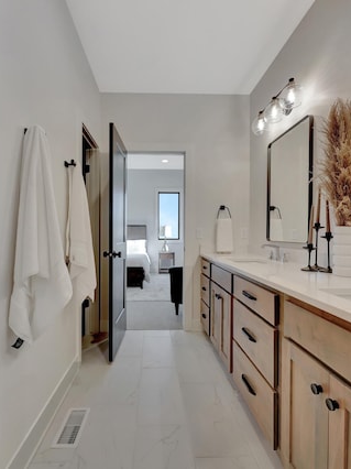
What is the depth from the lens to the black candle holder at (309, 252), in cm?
185.7
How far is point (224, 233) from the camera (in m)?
3.160
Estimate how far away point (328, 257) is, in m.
1.763
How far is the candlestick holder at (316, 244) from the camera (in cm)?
186.7
